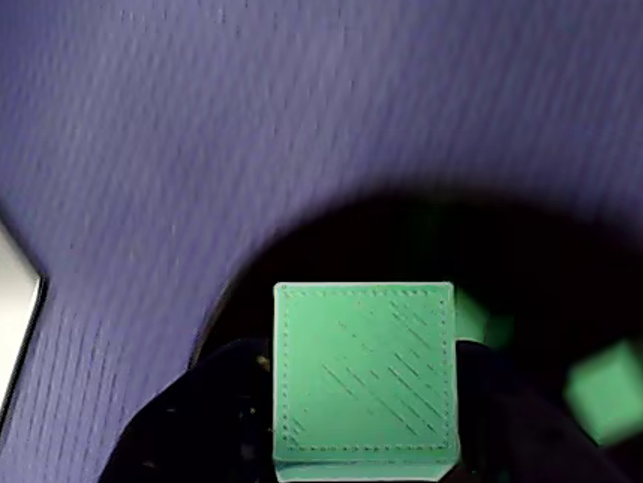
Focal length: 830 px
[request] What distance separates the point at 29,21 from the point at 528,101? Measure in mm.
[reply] ~229 mm.
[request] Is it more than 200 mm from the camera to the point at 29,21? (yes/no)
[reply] Yes.
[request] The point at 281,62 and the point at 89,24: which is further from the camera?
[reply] The point at 89,24.
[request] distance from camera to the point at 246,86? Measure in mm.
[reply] ~289 mm.
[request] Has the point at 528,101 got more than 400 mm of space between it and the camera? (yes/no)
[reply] No.
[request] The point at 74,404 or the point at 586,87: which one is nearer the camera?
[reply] The point at 586,87.
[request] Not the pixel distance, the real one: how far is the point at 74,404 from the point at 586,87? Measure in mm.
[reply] ~239 mm.
